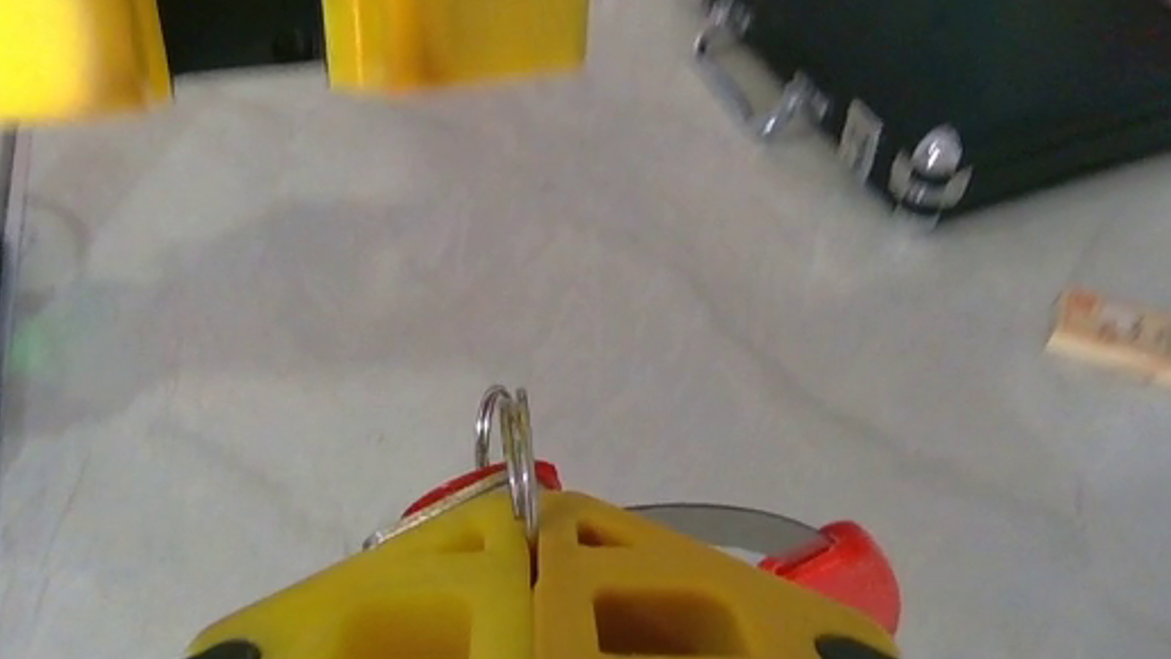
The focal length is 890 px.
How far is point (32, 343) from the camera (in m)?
0.469
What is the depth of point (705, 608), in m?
0.071
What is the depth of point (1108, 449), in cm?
38.6
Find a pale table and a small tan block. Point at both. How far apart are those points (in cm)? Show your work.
Pale table: pixel (372, 254), depth ≈ 49.7 cm
Small tan block: pixel (1126, 334), depth ≈ 40.9 cm
Offset across the image ≈ 36.5 cm
Depth offset = 49.7 − 40.9 = 8.8 cm
Total distance = √(offset across the image² + depth offset²) = √(36.5² + 8.8²) = 37.5 cm
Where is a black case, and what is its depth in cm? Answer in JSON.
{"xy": [961, 62], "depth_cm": 47.3}
